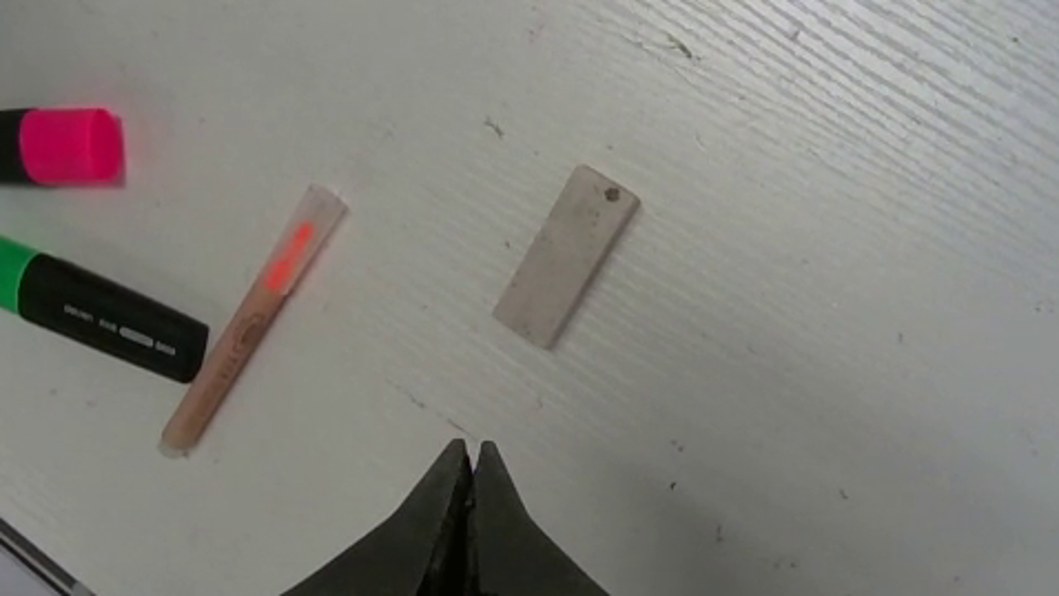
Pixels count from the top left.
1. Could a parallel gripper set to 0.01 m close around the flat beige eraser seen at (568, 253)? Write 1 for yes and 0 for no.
0
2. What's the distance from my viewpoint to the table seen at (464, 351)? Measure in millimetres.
289 mm.
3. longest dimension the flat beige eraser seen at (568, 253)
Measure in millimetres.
54 mm.
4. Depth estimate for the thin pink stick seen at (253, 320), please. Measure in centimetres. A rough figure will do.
30 cm.
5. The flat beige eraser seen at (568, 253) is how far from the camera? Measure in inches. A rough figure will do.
10 in.
